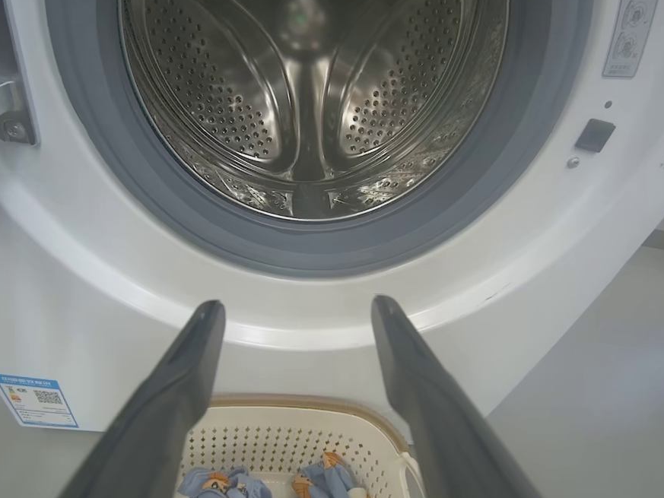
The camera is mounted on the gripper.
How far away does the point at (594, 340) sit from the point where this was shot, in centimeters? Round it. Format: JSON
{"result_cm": 80}

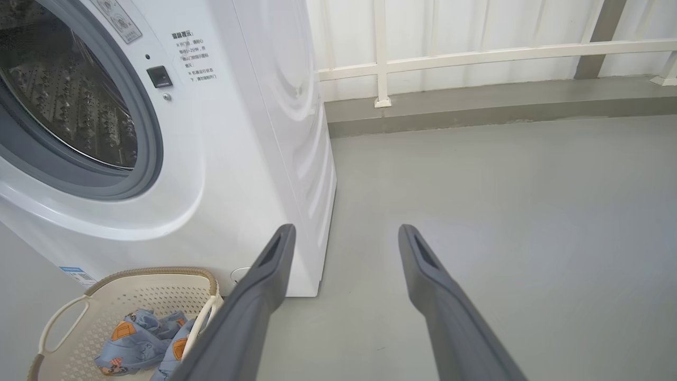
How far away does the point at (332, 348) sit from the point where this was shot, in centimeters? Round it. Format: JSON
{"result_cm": 45}

